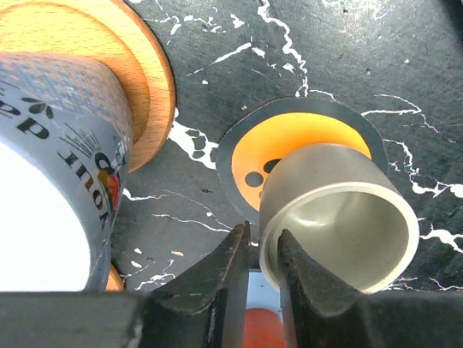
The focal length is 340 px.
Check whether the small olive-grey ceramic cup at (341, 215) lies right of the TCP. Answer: Yes.
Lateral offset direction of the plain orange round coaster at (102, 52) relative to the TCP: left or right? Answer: Confirmed: left.
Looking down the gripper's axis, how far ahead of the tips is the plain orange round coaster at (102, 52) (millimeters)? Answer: 51 millimeters ahead.
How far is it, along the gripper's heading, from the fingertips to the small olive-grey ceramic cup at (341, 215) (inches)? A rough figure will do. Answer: Around 1 inch to go.
